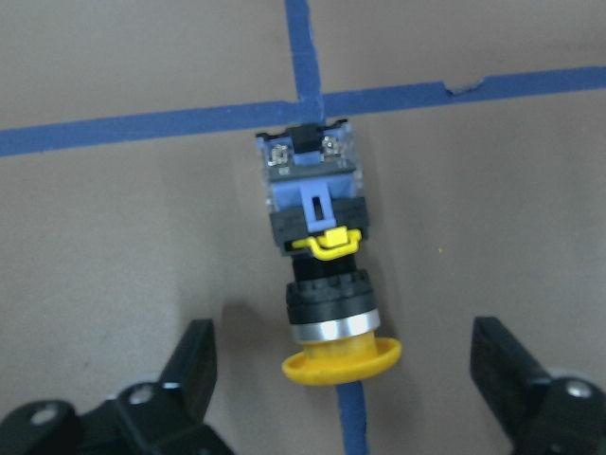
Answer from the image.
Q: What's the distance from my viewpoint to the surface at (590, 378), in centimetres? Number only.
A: 17.0
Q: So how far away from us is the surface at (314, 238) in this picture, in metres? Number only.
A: 0.131
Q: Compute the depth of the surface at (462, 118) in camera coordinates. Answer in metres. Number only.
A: 0.177
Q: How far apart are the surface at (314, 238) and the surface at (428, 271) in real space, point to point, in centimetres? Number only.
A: 6.1
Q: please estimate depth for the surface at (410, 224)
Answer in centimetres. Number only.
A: 17.1
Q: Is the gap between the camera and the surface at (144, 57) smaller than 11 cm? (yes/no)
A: No
